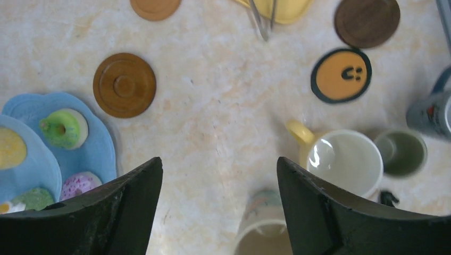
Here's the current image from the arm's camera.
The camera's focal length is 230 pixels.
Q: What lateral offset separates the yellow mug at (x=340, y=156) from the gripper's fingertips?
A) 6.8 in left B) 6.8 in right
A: B)
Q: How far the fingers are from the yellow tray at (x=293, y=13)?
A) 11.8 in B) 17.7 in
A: A)
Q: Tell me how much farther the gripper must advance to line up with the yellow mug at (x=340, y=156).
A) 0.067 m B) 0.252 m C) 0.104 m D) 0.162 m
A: C)
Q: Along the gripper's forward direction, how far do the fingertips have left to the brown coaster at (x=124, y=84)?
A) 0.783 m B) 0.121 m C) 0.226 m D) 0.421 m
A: C)
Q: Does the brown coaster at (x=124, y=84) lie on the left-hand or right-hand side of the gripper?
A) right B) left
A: B)
